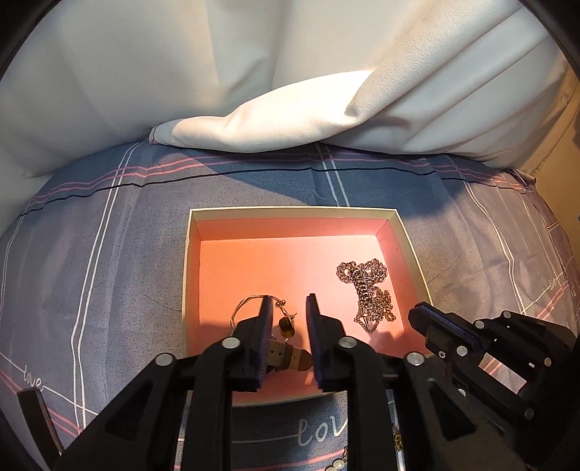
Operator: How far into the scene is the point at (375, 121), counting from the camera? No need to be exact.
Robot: 21 centimeters or so.
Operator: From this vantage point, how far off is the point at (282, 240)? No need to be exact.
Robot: 22 centimeters from the camera.
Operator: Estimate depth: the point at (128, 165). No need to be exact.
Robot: Somewhere near 25 centimeters.
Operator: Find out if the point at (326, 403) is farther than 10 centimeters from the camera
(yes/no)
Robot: Yes
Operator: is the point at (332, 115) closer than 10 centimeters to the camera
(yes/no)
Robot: No
